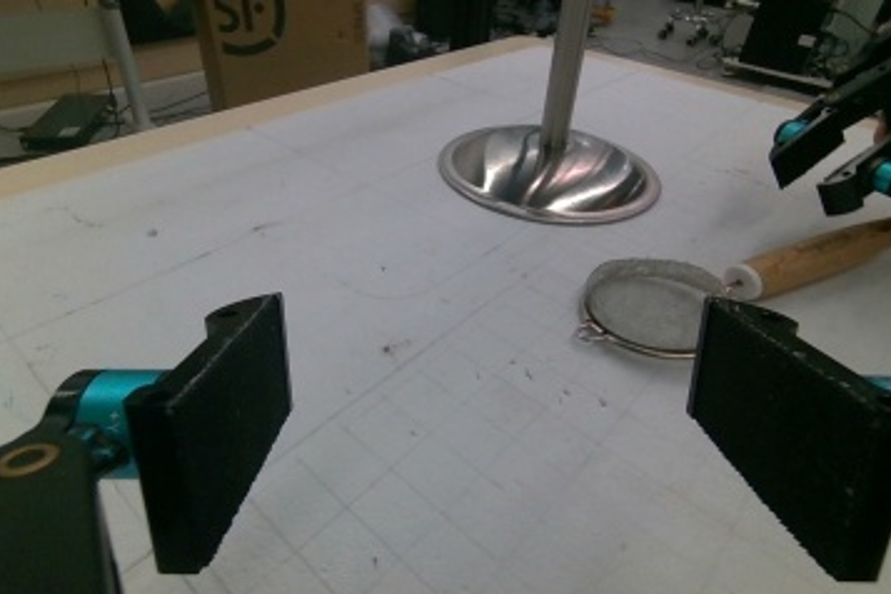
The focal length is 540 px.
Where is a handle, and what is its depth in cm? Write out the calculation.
Pixel: (819, 255)
Edge pixels: (811, 237), (824, 275)
Apparent size = √((824 - 811)² + (275 - 237)²) = 40 px
Actual size ≈ 2.1 cm
Depth = focal length × actual size / apparent size = 540 × 2.1 / 40 = 28.4 cm
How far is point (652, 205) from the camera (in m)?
0.342
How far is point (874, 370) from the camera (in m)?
0.235
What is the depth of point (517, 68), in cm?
56.6
